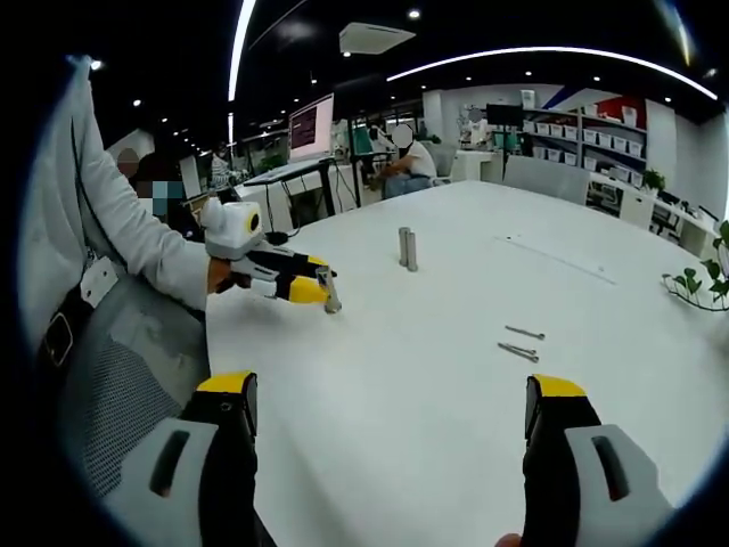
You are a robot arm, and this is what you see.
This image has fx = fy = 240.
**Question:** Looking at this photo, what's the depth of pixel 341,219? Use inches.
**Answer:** Approx. 27.2 inches

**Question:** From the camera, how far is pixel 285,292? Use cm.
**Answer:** Approx. 27.4 centimetres

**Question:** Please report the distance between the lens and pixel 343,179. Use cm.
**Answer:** Approx. 211.1 centimetres

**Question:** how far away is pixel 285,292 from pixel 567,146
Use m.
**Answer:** Approx. 5.297 metres

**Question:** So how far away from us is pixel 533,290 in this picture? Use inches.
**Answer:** Approx. 12.2 inches

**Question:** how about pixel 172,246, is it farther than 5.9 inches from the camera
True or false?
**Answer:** True

